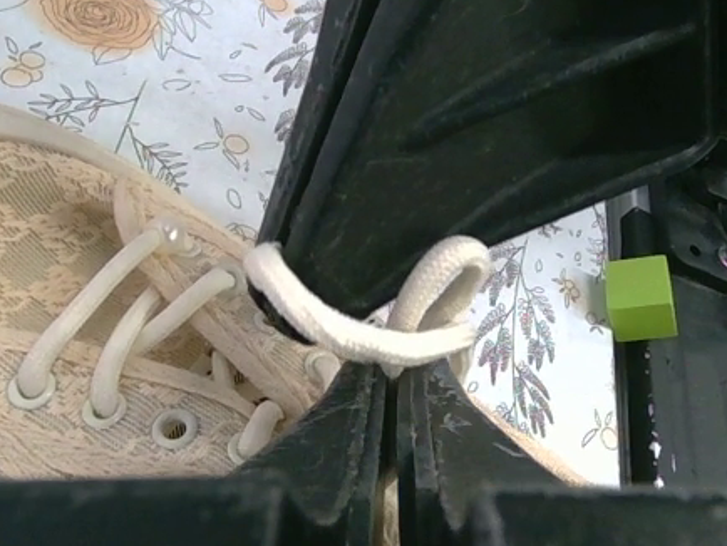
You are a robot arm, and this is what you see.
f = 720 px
Prompt: What's the minimum gripper opening that fits around the small lime-green cube at (637, 277)?
Response: 2.6 centimeters

